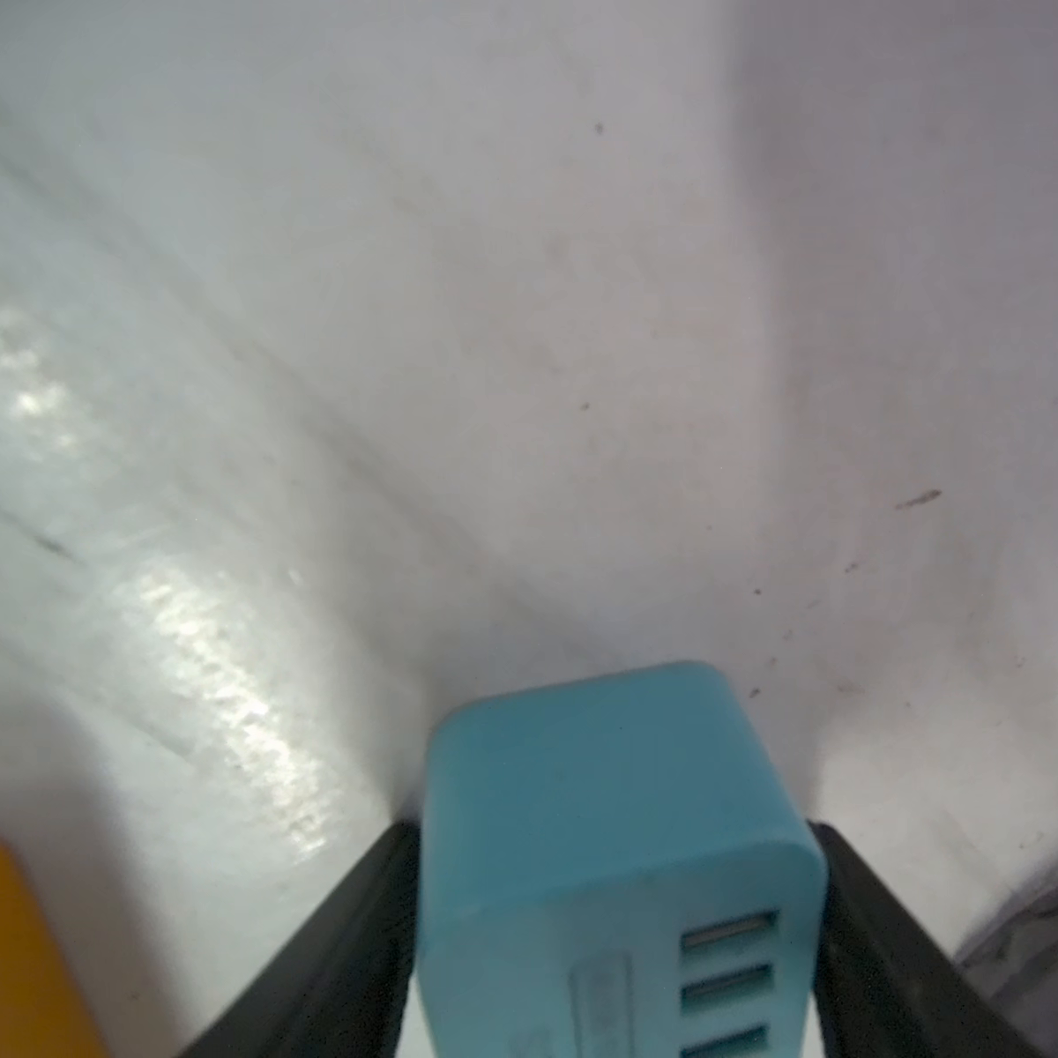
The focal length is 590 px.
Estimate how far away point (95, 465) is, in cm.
6.4
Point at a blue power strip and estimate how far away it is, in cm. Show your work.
Position in the image: (621, 875)
Endpoints: (421, 860), (824, 860)
Span in pixels = 824 − 421 = 403 px
Real span ≈ 4.6 cm
Distance = focal length × real span ÷ span in pixels = 590 × 4.6 ÷ 403 = 6.7 cm
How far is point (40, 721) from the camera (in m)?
0.073
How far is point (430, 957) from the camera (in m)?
0.062
